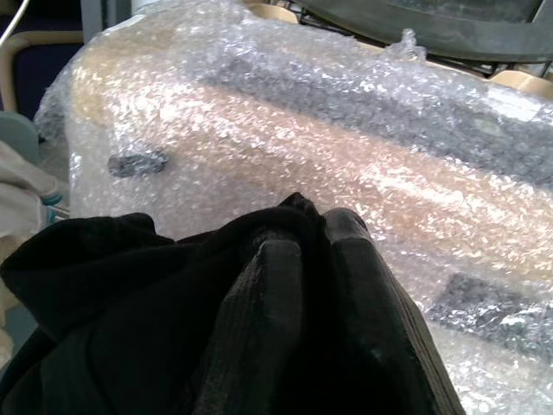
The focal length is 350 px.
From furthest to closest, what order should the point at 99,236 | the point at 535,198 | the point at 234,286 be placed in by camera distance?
1. the point at 535,198
2. the point at 99,236
3. the point at 234,286

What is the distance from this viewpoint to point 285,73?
0.246 m

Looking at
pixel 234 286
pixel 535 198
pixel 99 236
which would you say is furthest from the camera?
pixel 535 198

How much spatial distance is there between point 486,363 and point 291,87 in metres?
0.221

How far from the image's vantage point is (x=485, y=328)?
222 mm

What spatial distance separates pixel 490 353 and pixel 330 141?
170 millimetres

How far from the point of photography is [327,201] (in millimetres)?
232

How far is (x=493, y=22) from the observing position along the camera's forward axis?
1.419ft

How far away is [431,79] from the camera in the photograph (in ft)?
0.783

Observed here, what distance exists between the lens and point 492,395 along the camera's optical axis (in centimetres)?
22.4

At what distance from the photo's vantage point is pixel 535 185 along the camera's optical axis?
214mm

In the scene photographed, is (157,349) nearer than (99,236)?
Yes

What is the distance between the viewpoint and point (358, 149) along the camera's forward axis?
229 millimetres

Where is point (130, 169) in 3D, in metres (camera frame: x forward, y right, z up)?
(0.263, -0.110, 0.025)

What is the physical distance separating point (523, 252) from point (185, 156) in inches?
9.09

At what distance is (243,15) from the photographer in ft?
0.944

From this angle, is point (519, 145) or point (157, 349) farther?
point (519, 145)

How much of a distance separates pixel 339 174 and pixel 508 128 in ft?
0.371

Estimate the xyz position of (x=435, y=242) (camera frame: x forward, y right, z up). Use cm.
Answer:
(22.1, 10.0, -2.5)

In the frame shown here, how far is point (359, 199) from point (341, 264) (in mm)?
163

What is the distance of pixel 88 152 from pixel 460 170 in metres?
0.270

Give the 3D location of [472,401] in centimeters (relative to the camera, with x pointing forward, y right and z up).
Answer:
(22.5, 12.6, -12.8)

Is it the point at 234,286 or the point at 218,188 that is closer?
the point at 234,286
